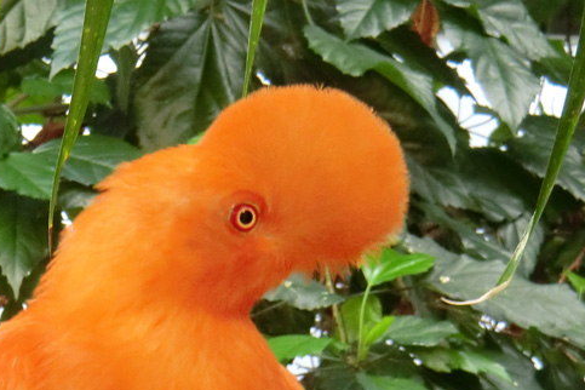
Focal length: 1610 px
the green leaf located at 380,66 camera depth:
29.6 in.
